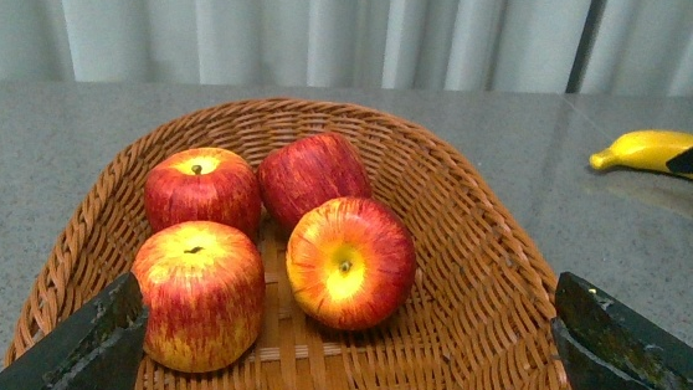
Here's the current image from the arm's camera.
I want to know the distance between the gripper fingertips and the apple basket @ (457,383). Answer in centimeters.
approximately 17.7 cm
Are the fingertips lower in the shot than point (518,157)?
yes
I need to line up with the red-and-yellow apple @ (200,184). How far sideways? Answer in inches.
left: 2.5 in
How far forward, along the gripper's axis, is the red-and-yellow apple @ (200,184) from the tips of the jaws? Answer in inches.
approximately 6.6 in
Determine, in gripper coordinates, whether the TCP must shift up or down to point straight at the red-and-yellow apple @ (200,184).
down
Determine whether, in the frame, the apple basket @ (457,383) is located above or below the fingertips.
below
